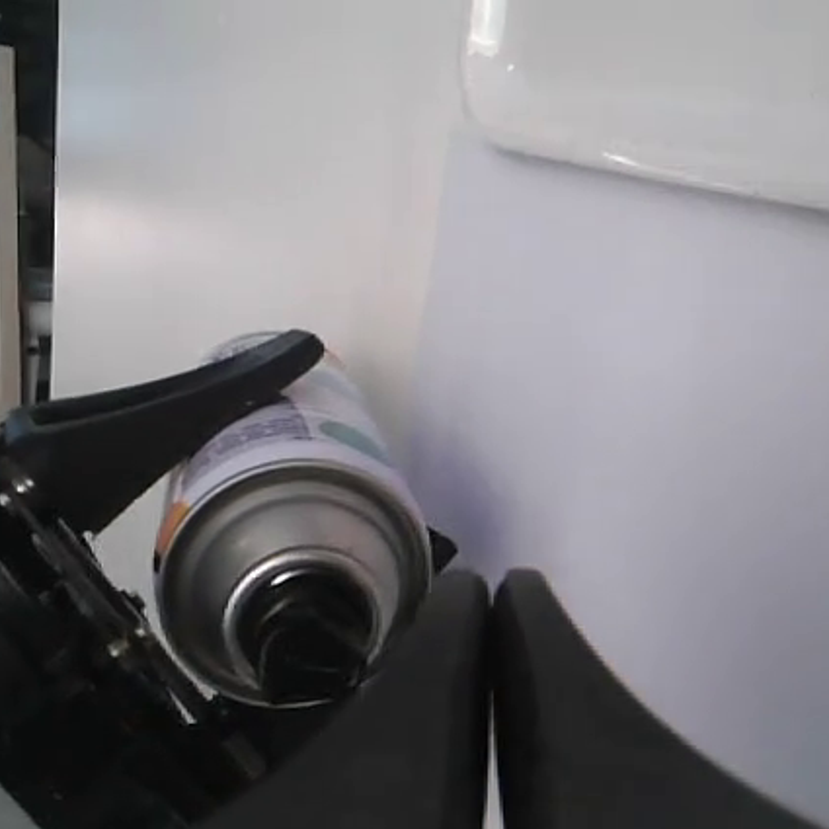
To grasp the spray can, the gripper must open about 6.2cm.
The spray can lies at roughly 20.1cm from the camera.
